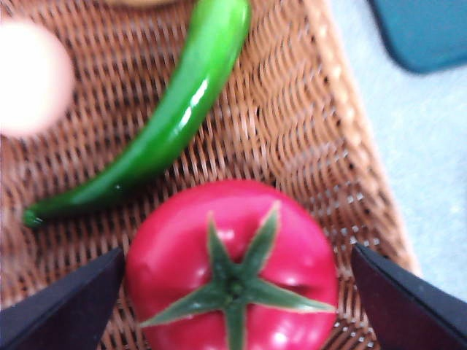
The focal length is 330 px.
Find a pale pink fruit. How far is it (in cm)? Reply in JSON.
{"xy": [28, 77], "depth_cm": 15.1}
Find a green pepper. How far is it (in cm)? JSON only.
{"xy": [175, 110], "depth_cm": 16.7}
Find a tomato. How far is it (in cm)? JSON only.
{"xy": [233, 263], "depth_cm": 11.2}
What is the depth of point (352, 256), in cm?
12.4
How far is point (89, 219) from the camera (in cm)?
17.8
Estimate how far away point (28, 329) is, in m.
0.076
